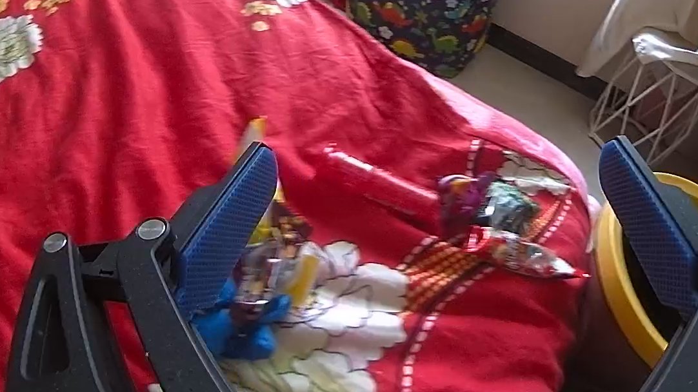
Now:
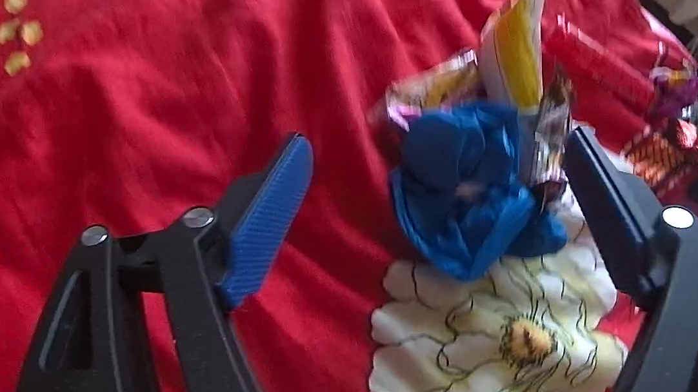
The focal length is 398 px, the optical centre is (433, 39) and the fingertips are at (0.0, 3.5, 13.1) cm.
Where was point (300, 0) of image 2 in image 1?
[108, 159]
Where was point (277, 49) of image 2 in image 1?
[88, 201]
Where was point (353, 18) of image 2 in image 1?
[134, 175]
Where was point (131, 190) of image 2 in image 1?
[11, 293]
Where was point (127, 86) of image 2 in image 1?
[5, 227]
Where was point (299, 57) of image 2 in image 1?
[103, 206]
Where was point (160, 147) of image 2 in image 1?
[25, 267]
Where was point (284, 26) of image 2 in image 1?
[95, 182]
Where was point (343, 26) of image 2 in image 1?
[128, 182]
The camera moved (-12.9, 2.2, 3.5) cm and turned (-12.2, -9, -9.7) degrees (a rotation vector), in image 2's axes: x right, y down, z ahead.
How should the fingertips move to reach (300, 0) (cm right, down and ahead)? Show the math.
Match in image 1: (108, 159)
Lens distortion: too large to triangulate
Estimated depth ≈ 20.0 cm
Right of the camera ≈ -7.0 cm
Down from the camera ≈ -2.0 cm
From the fingertips = (right, down, depth) − fingertips = (-7.0, -2.0, 20.0) − (0.0, 3.5, 13.1) = (-7.0, -5.5, 6.9) cm
Would closing now pinch that exact spot? no
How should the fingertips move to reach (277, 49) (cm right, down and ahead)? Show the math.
Match in image 1: (88, 201)
Lens distortion: too large to triangulate
Estimated depth ≈ 17.6 cm
Right of the camera ≈ -7.3 cm
Down from the camera ≈ 0.5 cm
From the fingertips = (right, down, depth) − fingertips = (-7.3, 0.5, 17.6) − (0.0, 3.5, 13.1) = (-7.3, -3.0, 4.5) cm
Would closing now pinch that exact spot? no
